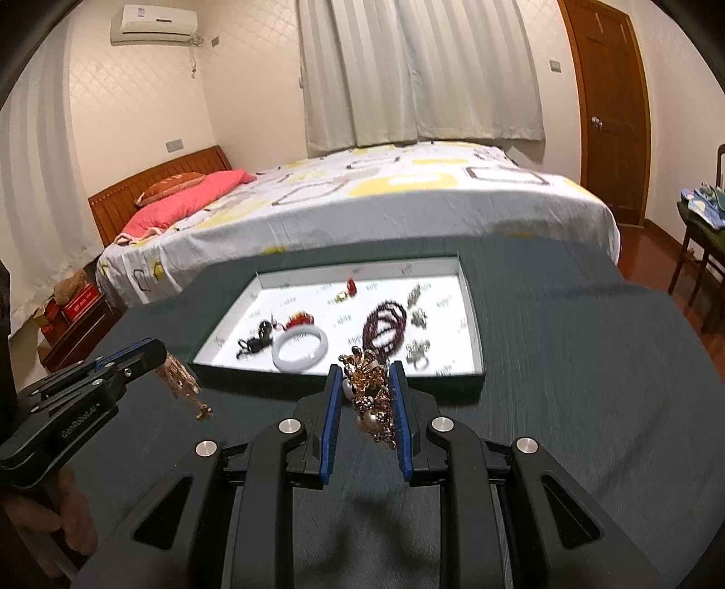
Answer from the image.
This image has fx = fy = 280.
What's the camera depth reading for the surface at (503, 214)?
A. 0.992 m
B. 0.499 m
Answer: B
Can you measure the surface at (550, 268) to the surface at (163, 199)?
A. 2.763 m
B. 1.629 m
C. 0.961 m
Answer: B
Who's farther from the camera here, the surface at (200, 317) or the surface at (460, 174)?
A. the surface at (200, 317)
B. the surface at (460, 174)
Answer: B
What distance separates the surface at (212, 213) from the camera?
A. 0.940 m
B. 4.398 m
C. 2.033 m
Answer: A
